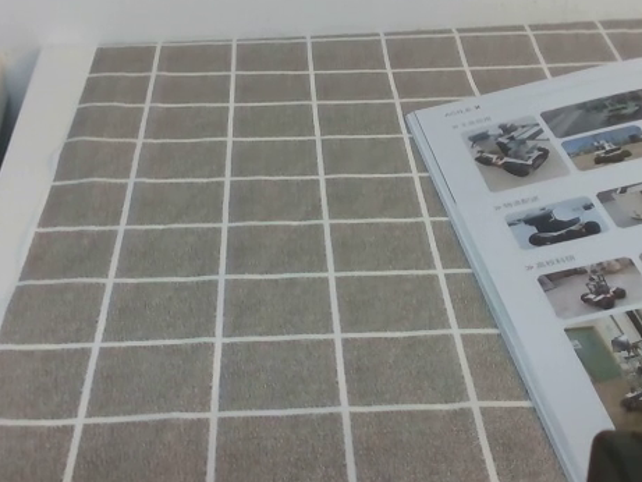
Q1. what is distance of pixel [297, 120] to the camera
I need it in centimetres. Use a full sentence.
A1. Measured from the camera, pixel [297, 120] is 49 centimetres away.

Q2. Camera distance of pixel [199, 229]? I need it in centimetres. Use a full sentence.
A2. In this image, the depth of pixel [199, 229] is roughly 41 centimetres.

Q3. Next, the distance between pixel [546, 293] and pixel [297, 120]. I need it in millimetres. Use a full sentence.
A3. The straight-line distance between pixel [546, 293] and pixel [297, 120] is 190 millimetres.

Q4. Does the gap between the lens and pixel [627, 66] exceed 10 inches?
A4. yes

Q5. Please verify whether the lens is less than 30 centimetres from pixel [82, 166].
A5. no

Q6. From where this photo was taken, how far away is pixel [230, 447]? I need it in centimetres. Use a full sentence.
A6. In camera coordinates, pixel [230, 447] has a depth of 30 centimetres.

